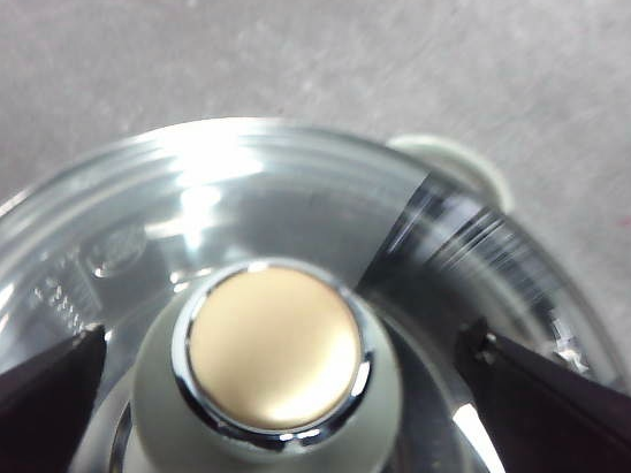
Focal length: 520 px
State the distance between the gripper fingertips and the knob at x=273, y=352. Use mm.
10
